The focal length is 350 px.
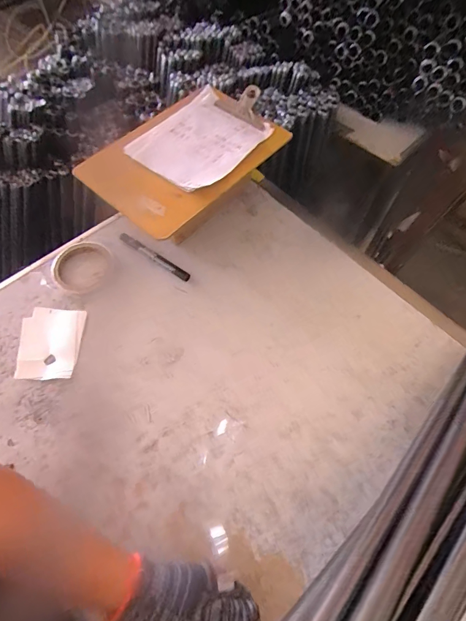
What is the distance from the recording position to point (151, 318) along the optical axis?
526 millimetres

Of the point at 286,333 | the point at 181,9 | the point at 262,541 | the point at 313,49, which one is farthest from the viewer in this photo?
the point at 181,9

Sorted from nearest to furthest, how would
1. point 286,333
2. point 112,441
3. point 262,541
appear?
point 262,541, point 112,441, point 286,333

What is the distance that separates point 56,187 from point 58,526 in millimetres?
661

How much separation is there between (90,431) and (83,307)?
0.18 m

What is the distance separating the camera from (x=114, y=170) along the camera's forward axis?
520 millimetres

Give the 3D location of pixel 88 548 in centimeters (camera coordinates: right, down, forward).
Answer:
(-12.8, 21.0, 30.6)

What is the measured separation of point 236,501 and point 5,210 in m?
0.76

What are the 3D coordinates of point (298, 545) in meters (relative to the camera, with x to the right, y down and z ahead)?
(0.076, 0.272, 0.400)

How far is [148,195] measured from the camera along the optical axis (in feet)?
1.58

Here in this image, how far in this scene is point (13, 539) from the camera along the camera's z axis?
28.5 cm

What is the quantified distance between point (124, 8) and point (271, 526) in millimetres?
1189

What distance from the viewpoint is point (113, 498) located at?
1.366 ft

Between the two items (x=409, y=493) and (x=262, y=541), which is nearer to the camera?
(x=409, y=493)

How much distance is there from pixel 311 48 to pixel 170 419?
2.668ft

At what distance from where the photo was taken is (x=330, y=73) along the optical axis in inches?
29.59

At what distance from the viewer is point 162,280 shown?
0.55m

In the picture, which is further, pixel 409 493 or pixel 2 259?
pixel 2 259

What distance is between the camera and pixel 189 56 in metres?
0.79

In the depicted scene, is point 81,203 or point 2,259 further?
point 2,259

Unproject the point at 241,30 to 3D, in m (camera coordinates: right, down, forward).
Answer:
(0.019, -0.615, 0.758)

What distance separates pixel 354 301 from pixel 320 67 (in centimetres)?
58.3

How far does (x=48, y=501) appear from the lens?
12.21 inches
